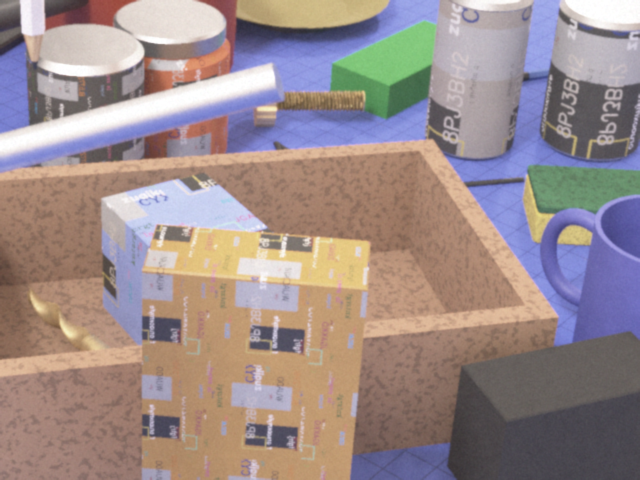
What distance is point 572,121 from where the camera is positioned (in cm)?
104.0

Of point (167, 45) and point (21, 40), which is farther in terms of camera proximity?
point (21, 40)

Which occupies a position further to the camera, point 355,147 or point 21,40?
point 21,40

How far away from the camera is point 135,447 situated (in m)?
0.71

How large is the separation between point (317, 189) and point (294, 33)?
1.204 feet

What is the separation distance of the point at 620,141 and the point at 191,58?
32.0cm

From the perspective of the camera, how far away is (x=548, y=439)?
698 mm

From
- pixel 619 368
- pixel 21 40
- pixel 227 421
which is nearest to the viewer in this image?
pixel 227 421

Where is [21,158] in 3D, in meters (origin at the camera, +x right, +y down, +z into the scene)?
(-0.085, -0.023, 0.411)

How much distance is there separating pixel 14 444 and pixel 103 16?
0.45 meters

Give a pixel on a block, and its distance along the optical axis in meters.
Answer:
(389,70), 1.100 meters

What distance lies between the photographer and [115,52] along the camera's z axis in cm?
90.2

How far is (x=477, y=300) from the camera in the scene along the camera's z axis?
2.677 feet

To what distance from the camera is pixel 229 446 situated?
62.4 centimetres

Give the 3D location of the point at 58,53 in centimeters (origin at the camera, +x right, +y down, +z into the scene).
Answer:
(-16.3, -11.6, 89.6)

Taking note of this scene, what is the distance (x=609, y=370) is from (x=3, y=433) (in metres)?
0.30

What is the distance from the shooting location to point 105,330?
0.83 m

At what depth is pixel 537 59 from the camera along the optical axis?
120.8cm
